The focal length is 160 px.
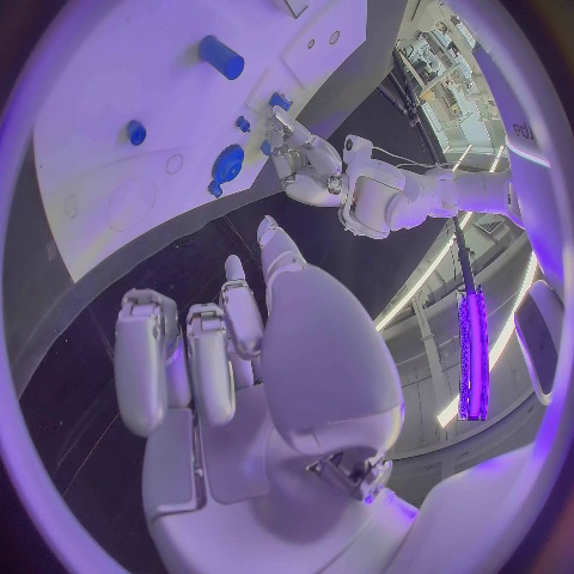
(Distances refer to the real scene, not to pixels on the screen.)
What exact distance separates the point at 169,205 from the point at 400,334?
3054 millimetres

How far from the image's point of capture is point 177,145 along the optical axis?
12.7cm

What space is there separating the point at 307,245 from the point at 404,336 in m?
2.345

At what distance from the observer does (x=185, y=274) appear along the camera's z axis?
72.6 cm

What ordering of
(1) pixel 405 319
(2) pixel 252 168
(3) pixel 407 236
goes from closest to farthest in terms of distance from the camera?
(2) pixel 252 168
(3) pixel 407 236
(1) pixel 405 319

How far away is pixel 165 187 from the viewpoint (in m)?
0.160

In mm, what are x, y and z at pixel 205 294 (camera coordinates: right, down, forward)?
(-393, 32, 773)

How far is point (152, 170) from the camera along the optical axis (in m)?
0.123

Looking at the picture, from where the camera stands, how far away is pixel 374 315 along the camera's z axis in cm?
120.5

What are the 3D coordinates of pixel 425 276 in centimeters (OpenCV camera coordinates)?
(207.8, -11.8, 178.8)

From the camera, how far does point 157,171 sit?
0.429ft

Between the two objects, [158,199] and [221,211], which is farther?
[221,211]

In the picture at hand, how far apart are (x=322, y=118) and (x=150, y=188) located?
469 mm

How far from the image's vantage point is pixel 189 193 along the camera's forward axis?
214 mm

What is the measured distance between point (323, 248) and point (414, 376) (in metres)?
2.554

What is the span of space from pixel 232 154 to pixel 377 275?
3.917ft

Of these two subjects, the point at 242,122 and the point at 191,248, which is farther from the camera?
the point at 191,248

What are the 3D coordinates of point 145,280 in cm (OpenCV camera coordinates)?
(-62.1, -2.4, 57.9)

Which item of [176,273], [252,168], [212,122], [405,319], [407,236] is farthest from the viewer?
[405,319]

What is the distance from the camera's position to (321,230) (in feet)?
3.369

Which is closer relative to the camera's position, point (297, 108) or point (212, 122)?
point (212, 122)

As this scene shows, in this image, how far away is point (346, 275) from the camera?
1.124 meters

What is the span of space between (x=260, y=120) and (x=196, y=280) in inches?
27.88
